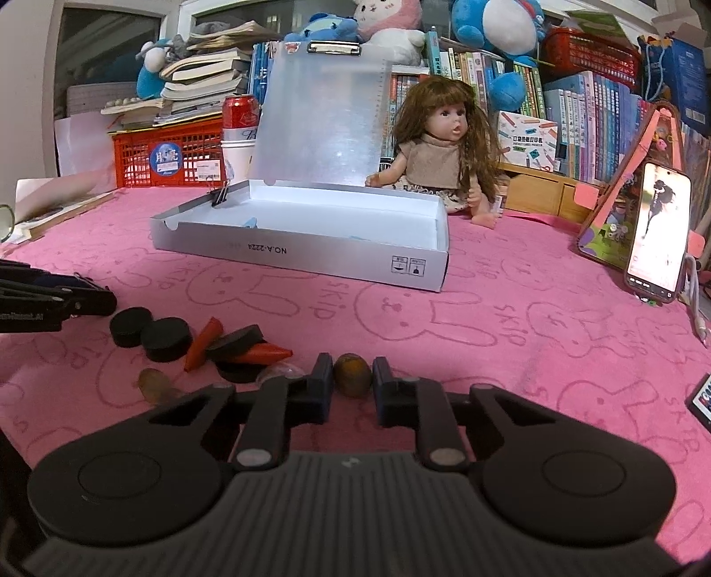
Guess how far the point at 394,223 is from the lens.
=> 423 millimeters.
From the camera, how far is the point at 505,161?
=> Maybe 529 millimeters.
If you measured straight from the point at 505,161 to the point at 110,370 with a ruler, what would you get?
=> Roughly 629 millimeters.
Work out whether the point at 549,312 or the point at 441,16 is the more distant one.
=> The more distant is the point at 441,16.
